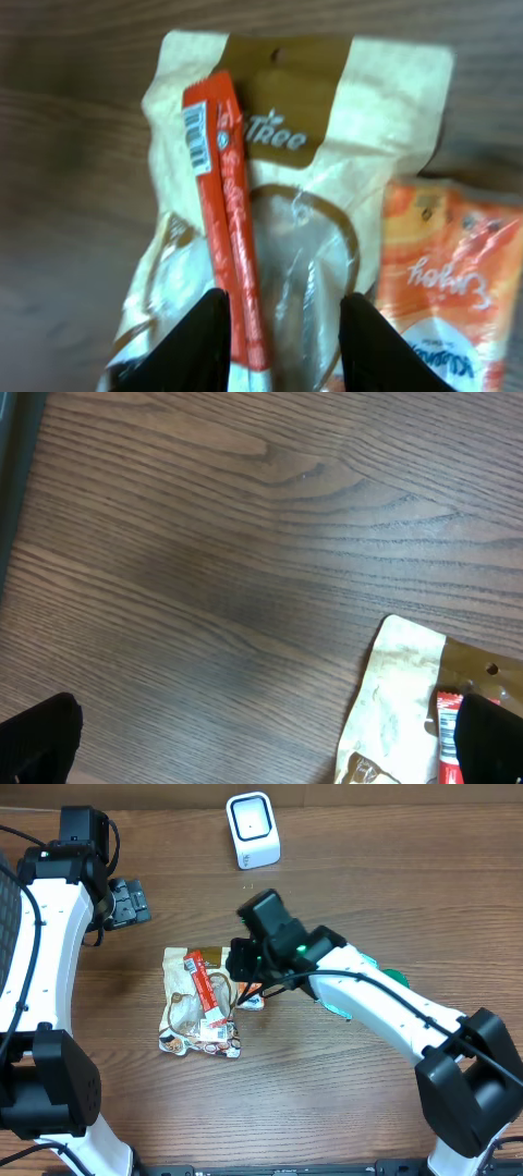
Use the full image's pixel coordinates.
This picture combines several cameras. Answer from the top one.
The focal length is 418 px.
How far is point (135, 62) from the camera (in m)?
0.252
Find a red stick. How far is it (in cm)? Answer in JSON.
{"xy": [219, 212], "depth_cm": 18.0}
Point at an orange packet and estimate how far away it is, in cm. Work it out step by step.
Position in the image: (455, 277)
Edge pixels: (379, 273), (515, 299)
Size in the image = √((515 - 379)² + (299 - 273)²) = 138 px
Physical size ≈ 4.6 cm
Distance from the camera = focal length · physical size / size in the image = 418 · 4.6 / 138 = 13.9 cm
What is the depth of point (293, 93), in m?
0.187
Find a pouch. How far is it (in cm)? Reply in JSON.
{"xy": [306, 96], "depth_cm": 18.4}
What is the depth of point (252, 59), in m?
0.206
